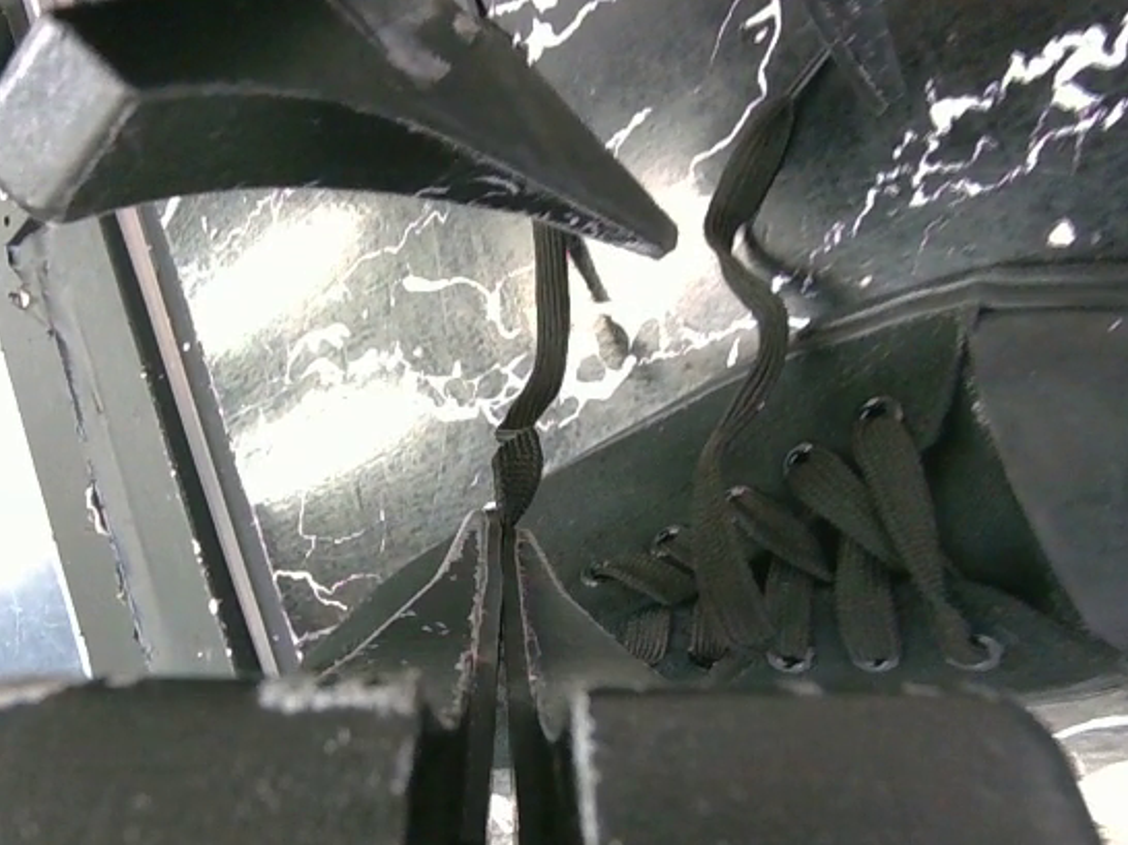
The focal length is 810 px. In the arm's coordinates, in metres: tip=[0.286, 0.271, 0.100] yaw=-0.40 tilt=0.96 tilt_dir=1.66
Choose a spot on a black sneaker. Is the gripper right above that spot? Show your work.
Black sneaker: at (920, 498)
Spot straight below the gripper: (620, 512)
Gap right in the picture ≈ 0.065 m
Gap up in the picture ≈ 0.009 m
Picture right, in the arm's axes = (cos(yaw), sin(yaw)) = (cos(-0.40), sin(-0.40)) = (0.921, -0.389)
Picture up, in the arm's axes = (-sin(yaw), cos(yaw)) = (0.389, 0.921)
Move = gap right * picture right + gap up * picture up = 0.065 * (0.921, -0.389) + 0.009 * (0.389, 0.921) = (0.063, -0.017) m
New position = tip + move = (0.286, 0.271) + (0.063, -0.017) = (0.349, 0.254) m
Length of the move = sqrt(0.063^2 + (-0.017)^2) = 0.065 m
Lined up (within 0.02 m)? 0.065 >= 0.02, so no
